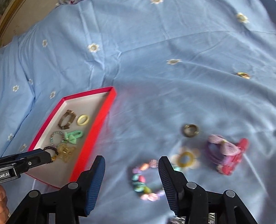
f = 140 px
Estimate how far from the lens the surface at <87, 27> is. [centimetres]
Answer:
48.8
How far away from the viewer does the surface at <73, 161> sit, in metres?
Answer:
0.248
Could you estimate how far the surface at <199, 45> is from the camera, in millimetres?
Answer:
381
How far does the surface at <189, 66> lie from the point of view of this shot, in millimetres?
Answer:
338
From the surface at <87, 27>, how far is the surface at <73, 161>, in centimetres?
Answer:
53.4
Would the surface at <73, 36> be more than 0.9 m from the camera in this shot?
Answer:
nope
